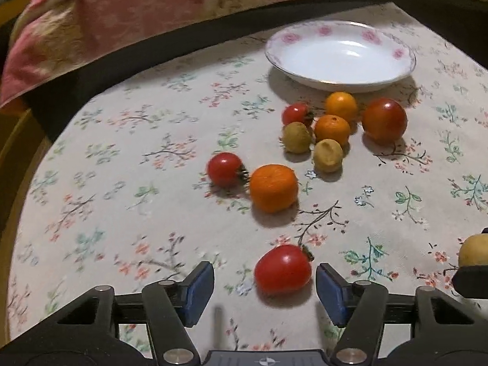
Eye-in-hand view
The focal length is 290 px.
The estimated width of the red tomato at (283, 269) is 3 centimetres.
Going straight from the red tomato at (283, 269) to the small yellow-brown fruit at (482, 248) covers 11 centimetres.
